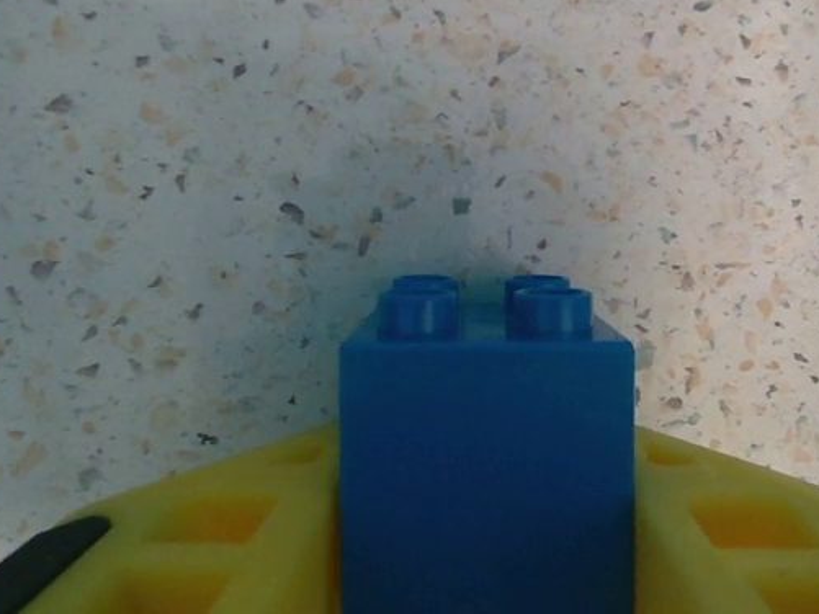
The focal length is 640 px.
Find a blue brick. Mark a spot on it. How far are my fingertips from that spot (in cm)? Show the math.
Where the fingertips would meet: pixel (482, 454), depth ≈ 9.3 cm
Blue brick: pixel (486, 417), depth ≈ 7.0 cm
Forward = object depth - fingertip depth = 7.0 - 9.3 = -2.3 cm
Right of the fingertips ≈ 0.0 cm
Down from the fingertips ≈ -1.3 cm
Total distance = √(forward² + right² + down²) = √((-2.3)² + 0.0² + (-1.3)²) = 2.6 cm
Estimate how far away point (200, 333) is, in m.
0.094
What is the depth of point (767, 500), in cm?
6.9
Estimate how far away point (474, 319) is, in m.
0.085
